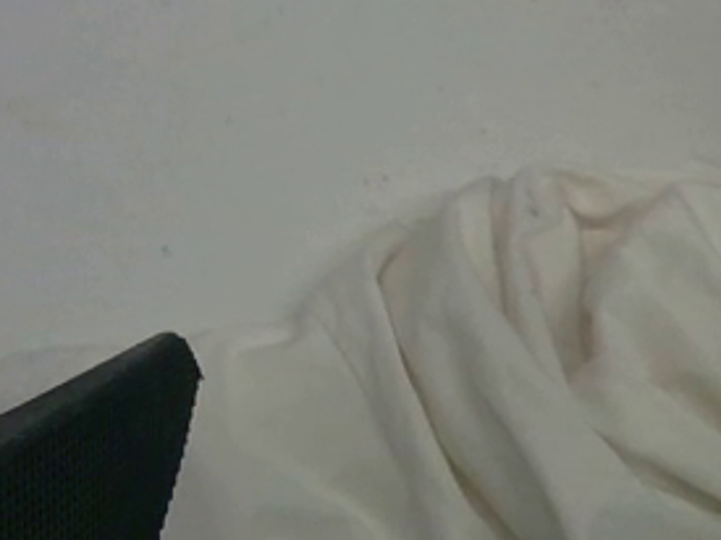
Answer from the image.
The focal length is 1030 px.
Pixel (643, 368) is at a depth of 331 millimeters.
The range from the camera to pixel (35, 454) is 113 millimeters.
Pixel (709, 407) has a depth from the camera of 328 millimeters.
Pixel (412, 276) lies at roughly 383 millimeters from the camera.
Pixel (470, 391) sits 344 millimeters from the camera.
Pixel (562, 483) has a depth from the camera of 314 millimeters.
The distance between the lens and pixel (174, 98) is 454 millimeters.
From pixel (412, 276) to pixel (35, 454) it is 275 millimeters.
